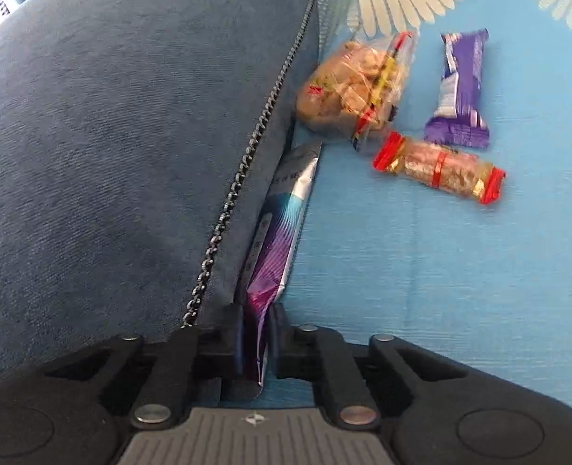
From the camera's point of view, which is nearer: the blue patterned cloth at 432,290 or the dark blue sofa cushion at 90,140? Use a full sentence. In the depth comparison of the blue patterned cloth at 432,290 and the dark blue sofa cushion at 90,140, the closer one is the dark blue sofa cushion.
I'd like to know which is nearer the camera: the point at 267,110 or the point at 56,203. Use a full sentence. In the depth comparison of the point at 267,110 and the point at 56,203, the closer one is the point at 56,203.
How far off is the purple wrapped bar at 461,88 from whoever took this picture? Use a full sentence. The depth of the purple wrapped bar at 461,88 is 175 mm.
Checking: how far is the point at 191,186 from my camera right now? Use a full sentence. Measured from the camera, the point at 191,186 is 136 mm away.
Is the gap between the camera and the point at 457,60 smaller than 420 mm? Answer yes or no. Yes
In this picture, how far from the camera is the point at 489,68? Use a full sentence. In camera coordinates, the point at 489,68 has a depth of 197 mm.
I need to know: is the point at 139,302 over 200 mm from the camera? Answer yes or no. No
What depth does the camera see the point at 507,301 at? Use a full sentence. From where the picture was taken, the point at 507,301 is about 130 mm away.
